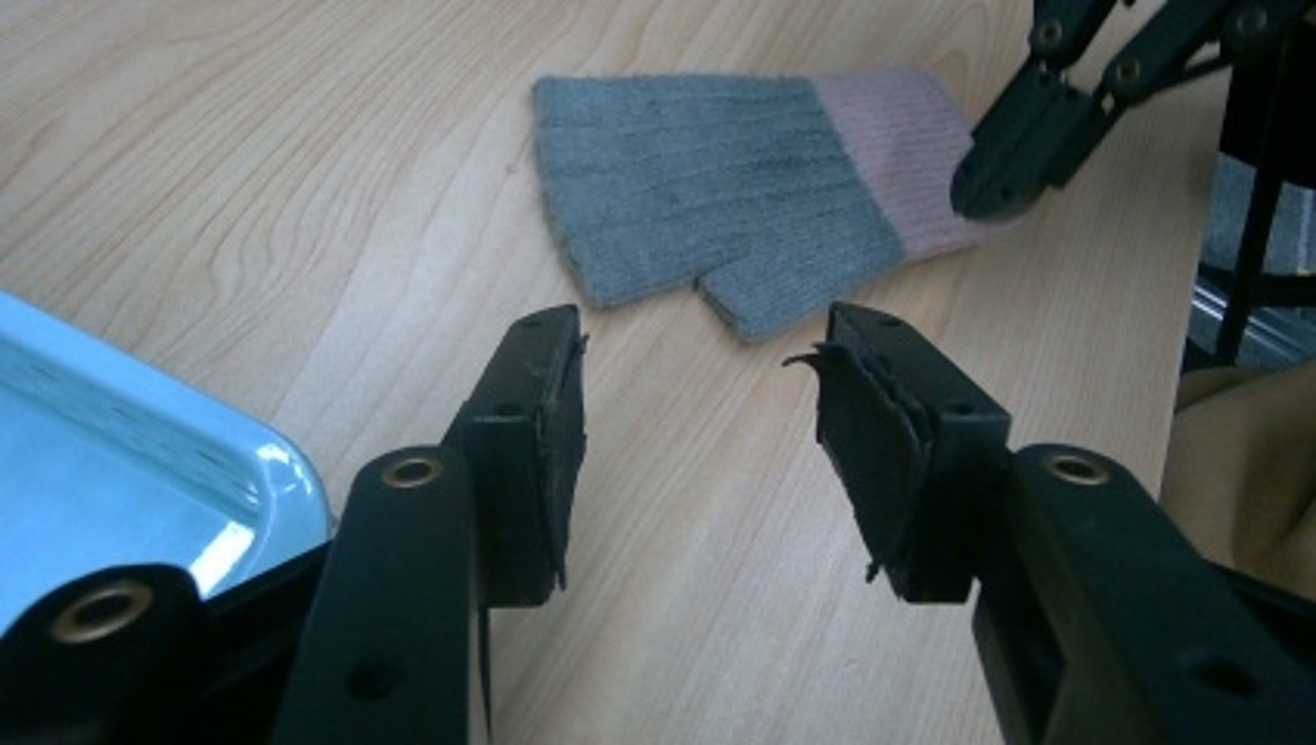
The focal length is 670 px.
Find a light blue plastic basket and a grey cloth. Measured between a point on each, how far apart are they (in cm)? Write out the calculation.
Light blue plastic basket: at (147, 476), depth ≈ 16.3 cm
Grey cloth: at (706, 187), depth ≈ 22.7 cm
Gap across the image ≈ 16.6 cm
Depth gap = 22.7 - 16.3 = 6.4 cm
Total distance = √(gap across the image² + depth gap²) = √(16.6² + 6.4²) = 17.8 cm
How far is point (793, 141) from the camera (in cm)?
24.6
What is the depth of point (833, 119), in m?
0.256
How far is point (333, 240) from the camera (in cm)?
20.1
